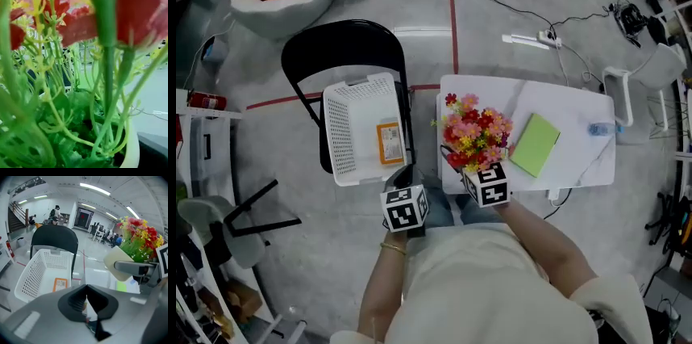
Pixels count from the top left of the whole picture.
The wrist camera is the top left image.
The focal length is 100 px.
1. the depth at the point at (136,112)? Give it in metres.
1.189m
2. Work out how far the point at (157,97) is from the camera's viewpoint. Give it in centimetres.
141.6cm
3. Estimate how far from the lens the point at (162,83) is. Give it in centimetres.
180.5cm
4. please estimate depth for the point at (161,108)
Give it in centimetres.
117.7cm
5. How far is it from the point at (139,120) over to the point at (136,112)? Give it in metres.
0.127m
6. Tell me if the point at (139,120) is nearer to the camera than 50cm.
no
